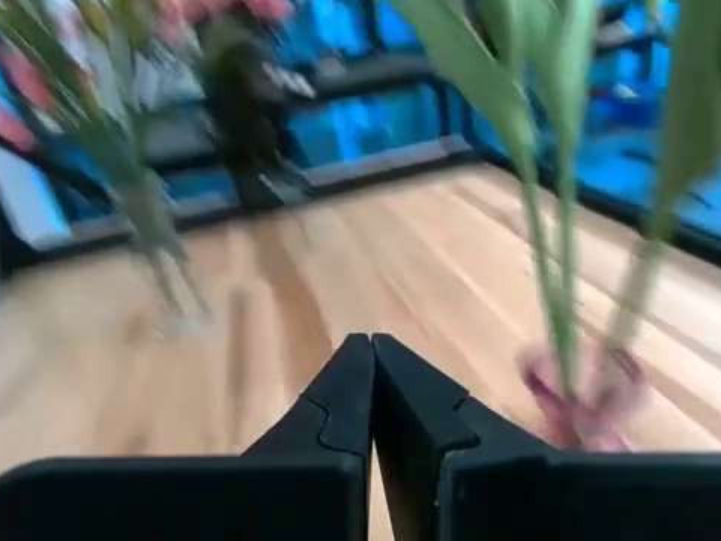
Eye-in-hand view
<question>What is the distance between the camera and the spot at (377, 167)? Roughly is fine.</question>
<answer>81 cm</answer>
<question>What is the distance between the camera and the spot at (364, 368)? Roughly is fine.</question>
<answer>8 cm</answer>
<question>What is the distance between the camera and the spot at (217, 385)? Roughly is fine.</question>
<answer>38 cm</answer>
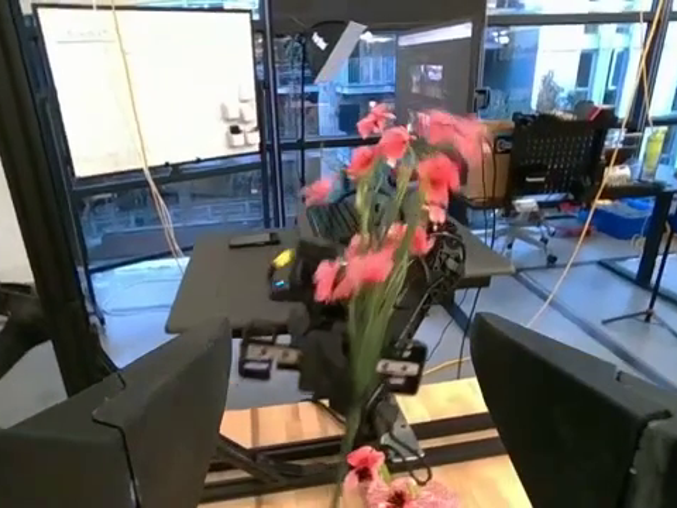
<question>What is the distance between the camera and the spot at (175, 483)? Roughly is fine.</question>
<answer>7 cm</answer>
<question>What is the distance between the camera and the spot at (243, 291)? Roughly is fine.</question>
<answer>113 cm</answer>
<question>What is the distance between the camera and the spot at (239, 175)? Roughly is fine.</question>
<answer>331 cm</answer>
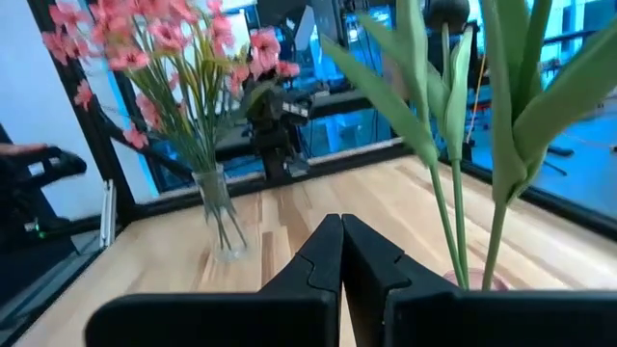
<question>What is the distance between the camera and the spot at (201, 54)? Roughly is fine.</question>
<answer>34 cm</answer>
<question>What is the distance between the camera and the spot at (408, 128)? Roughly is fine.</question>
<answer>18 cm</answer>
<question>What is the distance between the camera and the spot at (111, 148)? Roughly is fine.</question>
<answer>68 cm</answer>
